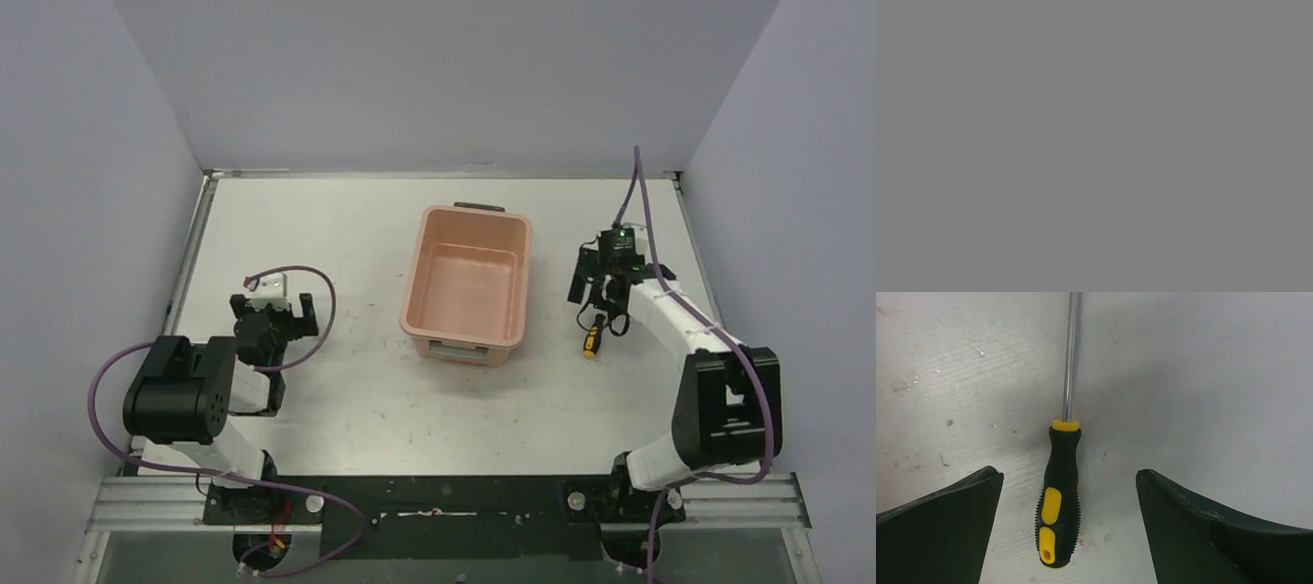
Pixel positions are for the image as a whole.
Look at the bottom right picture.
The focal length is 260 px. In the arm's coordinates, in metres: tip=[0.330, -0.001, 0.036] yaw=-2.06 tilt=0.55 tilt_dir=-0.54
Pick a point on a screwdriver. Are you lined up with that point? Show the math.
Screwdriver: pixel (1060, 499)
Where the gripper would land: (1067, 460)
Error right in the image ≈ -0.003 m
Error up in the image ≈ -0.023 m
Image right, in the arm's axes = (cos(yaw), sin(yaw)) = (cos(-2.06), sin(-2.06)) = (-0.470, -0.883)
Image up, in the arm's axes = (-sin(yaw), cos(yaw)) = (0.883, -0.470)
Move = error right * image right + error up * image up = -0.003 * (-0.470, -0.883) + (-0.023) * (0.883, -0.470) = (-0.019, 0.013) m
Target = tip + move = (0.330, -0.001) + (-0.019, 0.013) = (0.311, 0.012) m
Distance to move = sqrt((-0.019)^2 + 0.013^2) = 0.023 m
Lined up (within 0.02 m)? 0.023 >= 0.02, so no
